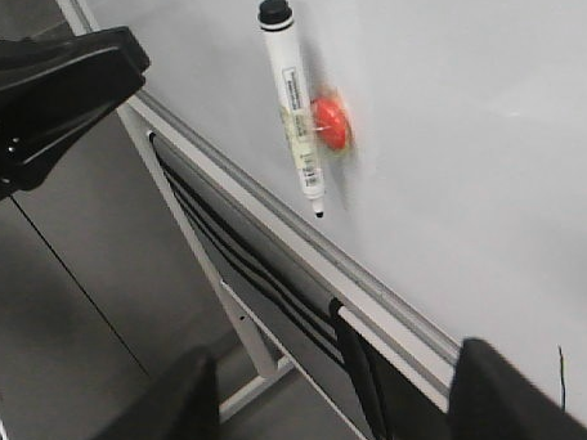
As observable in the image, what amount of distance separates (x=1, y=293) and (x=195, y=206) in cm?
44.3

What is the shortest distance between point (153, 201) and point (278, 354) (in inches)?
18.27

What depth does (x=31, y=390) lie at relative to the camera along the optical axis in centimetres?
120.3

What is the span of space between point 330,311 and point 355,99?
0.300 meters

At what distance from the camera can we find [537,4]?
181 millimetres

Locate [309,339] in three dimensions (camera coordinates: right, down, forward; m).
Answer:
(0.017, 0.127, 0.672)

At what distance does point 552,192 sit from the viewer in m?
0.219

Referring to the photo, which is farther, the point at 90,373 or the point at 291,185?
the point at 90,373

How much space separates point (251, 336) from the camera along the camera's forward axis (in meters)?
1.264

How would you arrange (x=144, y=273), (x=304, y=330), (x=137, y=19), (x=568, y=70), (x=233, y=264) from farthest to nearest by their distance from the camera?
(x=144, y=273)
(x=233, y=264)
(x=304, y=330)
(x=137, y=19)
(x=568, y=70)

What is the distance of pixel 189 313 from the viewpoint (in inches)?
51.94

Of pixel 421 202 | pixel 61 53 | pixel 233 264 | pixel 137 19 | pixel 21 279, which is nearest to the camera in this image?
pixel 61 53

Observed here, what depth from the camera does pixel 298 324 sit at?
68.8 cm

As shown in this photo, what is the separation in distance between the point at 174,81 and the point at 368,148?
0.301m

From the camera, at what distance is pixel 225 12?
0.376 m

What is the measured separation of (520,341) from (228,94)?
264mm

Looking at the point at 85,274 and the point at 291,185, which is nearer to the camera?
the point at 291,185

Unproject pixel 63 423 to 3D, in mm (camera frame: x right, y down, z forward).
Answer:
(-453, 404, 1300)

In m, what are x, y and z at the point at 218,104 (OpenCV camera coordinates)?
(-0.057, -0.088, 0.488)

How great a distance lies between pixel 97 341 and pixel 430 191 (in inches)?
41.72

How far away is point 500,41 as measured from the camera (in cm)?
20.0

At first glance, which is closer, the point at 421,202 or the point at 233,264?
the point at 421,202

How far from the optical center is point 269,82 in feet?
1.239
